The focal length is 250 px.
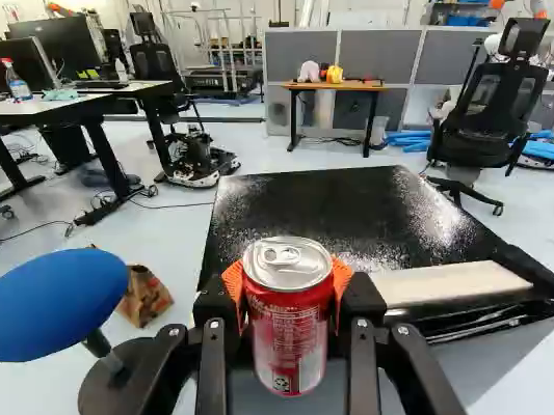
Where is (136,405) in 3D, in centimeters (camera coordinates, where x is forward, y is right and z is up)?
(8.7, -5.1, -7.3)

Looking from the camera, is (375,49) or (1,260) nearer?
(1,260)

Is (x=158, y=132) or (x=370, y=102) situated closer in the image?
(x=158, y=132)

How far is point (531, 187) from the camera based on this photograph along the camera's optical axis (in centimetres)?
213.0

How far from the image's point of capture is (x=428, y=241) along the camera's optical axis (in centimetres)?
38.1

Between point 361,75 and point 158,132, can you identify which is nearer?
point 158,132

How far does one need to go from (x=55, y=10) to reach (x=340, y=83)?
14.938 feet

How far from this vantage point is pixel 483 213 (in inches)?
70.83

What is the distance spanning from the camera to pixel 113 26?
24.190ft

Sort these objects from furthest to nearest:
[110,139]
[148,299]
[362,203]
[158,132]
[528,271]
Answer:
[110,139] > [158,132] > [148,299] > [362,203] > [528,271]

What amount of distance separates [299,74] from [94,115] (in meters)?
2.218

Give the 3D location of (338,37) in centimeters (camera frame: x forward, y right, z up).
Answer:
(269.9, 65.3, 179.2)

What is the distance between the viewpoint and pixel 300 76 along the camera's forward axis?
270.3 cm

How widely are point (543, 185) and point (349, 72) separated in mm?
2200

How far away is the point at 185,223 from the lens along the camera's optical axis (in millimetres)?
1795

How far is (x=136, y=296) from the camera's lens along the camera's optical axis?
1048 mm

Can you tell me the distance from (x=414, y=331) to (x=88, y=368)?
4.315 feet

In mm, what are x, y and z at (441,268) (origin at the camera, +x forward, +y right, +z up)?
(329, 227, -84)

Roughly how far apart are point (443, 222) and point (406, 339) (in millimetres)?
389

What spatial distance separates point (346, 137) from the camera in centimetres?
315.9

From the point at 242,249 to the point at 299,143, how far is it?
2961mm

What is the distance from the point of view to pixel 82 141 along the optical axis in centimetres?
292.6

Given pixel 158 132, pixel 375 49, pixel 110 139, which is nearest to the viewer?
pixel 158 132
